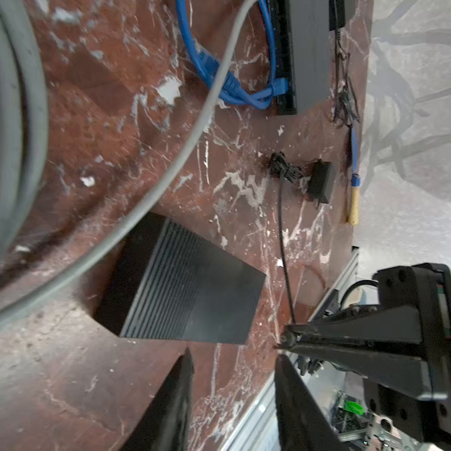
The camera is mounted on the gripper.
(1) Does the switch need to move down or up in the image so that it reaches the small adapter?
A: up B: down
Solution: A
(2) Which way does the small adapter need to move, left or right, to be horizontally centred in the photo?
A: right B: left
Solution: B
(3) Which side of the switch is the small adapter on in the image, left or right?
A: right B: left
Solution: A
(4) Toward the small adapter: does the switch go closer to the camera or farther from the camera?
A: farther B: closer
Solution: A
